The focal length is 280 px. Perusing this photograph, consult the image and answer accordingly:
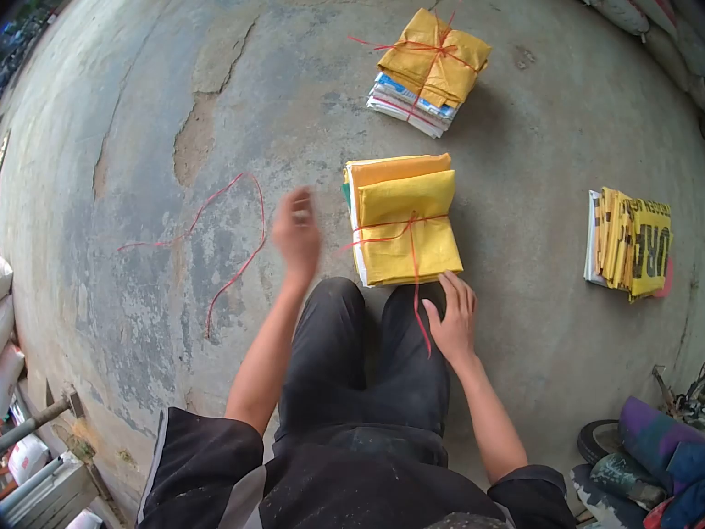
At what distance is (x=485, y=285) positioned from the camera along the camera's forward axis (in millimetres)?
745

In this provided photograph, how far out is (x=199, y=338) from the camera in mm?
833

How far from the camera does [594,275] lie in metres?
0.66

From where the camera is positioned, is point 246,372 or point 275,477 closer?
point 275,477

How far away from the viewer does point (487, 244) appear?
735 millimetres

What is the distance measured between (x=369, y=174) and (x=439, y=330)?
32.8 cm

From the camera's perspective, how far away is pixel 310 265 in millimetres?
445

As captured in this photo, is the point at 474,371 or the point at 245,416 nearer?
the point at 245,416

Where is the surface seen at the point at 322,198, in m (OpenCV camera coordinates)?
(-0.085, -0.183, 0.765)

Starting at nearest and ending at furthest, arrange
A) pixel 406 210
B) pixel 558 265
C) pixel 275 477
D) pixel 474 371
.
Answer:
1. pixel 275 477
2. pixel 474 371
3. pixel 406 210
4. pixel 558 265

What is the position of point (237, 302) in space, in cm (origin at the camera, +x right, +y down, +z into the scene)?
(-35.4, 11.5, 80.5)

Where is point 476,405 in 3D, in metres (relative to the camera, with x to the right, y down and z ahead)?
(0.217, 0.246, 0.415)

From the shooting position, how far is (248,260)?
2.620 ft

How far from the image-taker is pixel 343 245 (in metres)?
0.76

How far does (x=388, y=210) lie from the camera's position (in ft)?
1.80

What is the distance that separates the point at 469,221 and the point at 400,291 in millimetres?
284

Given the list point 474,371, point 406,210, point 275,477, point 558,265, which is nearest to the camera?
point 275,477

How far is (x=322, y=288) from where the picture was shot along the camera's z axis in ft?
2.19

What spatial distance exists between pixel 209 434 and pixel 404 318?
0.48 metres

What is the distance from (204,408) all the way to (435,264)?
3.200ft

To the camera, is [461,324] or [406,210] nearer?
[461,324]

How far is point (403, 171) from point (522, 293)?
53.8cm

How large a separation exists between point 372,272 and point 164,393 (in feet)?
3.32
